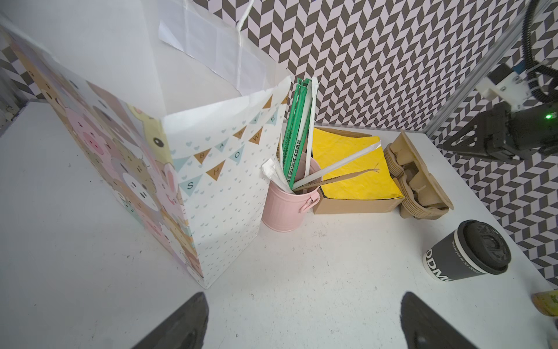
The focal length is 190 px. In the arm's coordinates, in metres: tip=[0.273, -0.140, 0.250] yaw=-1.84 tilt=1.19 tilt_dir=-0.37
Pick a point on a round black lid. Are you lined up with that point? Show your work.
Round black lid: pixel (485, 241)
Spot straight below the gripper: (255, 348)
Offset right in the picture ~ 0.357 m
Offset up in the picture ~ 0.132 m
Picture right, in the arm's axes = (cos(yaw), sin(yaw)) = (cos(-1.84), sin(-1.84)) = (-0.266, -0.964)
Picture up, in the arm's axes = (-sin(yaw), cos(yaw)) = (0.964, -0.266)
Move = offset right * picture right + offset up * picture up = 0.357 * (-0.266, -0.964) + 0.132 * (0.964, -0.266) = (0.032, -0.379) m
New position = tip + move = (0.273, -0.140) + (0.032, -0.379) = (0.305, -0.519) m
Length of the move = sqrt(0.032**2 + (-0.379)**2) = 0.380 m
Lined up (within 0.02 m)? 0.380 >= 0.02, so no
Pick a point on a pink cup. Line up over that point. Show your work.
Pink cup: pixel (285, 208)
Spot straight below the gripper: (255, 348)
Offset right in the picture ~ 0.022 m
Offset up in the picture ~ 0.169 m
Picture right, in the arm's axes = (cos(yaw), sin(yaw)) = (cos(-1.84), sin(-1.84)) = (-0.266, -0.964)
Picture up, in the arm's axes = (-sin(yaw), cos(yaw)) = (0.964, -0.266)
Move = offset right * picture right + offset up * picture up = 0.022 * (-0.266, -0.964) + 0.169 * (0.964, -0.266) = (0.157, -0.066) m
New position = tip + move = (0.273, -0.140) + (0.157, -0.066) = (0.430, -0.206) m
Length of the move = sqrt(0.157**2 + (-0.066)**2) = 0.170 m
Already lined up (within 0.02 m)? 0.170 >= 0.02, so no
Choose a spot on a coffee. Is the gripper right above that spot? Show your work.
Coffee: pixel (471, 252)
Spot straight below the gripper: (255, 348)
Offset right in the picture ~ 0.335 m
Offset up in the picture ~ 0.118 m
Picture right, in the arm's axes = (cos(yaw), sin(yaw)) = (cos(-1.84), sin(-1.84)) = (-0.266, -0.964)
Picture up, in the arm's axes = (-sin(yaw), cos(yaw)) = (0.964, -0.266)
Move = offset right * picture right + offset up * picture up = 0.335 * (-0.266, -0.964) + 0.118 * (0.964, -0.266) = (0.025, -0.354) m
New position = tip + move = (0.273, -0.140) + (0.025, -0.354) = (0.298, -0.494) m
Length of the move = sqrt(0.025**2 + (-0.354)**2) = 0.355 m
Lined up (within 0.02 m)? 0.355 >= 0.02, so no
